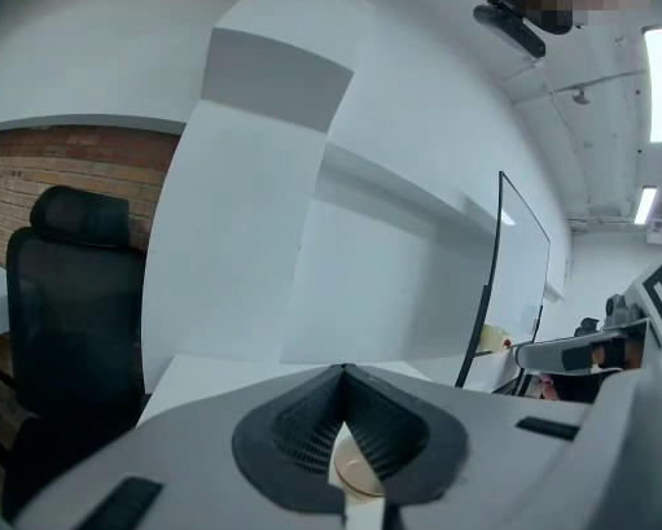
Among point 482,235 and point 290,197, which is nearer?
point 290,197

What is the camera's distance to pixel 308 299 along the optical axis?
0.73 meters

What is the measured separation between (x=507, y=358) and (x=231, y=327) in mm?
2509

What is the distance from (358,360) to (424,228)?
713 millimetres

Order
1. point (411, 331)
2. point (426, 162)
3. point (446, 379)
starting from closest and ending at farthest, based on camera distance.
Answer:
point (426, 162) → point (411, 331) → point (446, 379)

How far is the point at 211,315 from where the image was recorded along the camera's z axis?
0.45 m

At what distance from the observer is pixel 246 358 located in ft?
1.59

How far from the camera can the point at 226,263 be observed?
1.511 feet

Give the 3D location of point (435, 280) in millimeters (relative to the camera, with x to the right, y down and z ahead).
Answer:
(561, 82, 964)

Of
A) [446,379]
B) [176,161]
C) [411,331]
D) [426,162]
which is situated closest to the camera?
[176,161]

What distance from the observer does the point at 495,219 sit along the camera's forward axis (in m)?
0.93

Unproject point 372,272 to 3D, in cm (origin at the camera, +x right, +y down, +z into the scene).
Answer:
(17.6, 3.3, 81.7)

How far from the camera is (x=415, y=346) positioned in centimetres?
95.3

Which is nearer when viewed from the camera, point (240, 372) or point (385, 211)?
point (240, 372)

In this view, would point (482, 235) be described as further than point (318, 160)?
Yes

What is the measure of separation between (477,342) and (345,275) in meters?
0.63

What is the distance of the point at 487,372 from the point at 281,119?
90.02 inches

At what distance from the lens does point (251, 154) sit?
0.46 metres

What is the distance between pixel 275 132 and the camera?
475 mm

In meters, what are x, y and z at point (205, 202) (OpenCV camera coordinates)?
(-0.315, -0.157, 0.433)

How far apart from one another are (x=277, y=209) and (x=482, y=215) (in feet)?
3.36

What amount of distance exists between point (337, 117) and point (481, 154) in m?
0.92

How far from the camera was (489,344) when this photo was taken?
63.7 centimetres
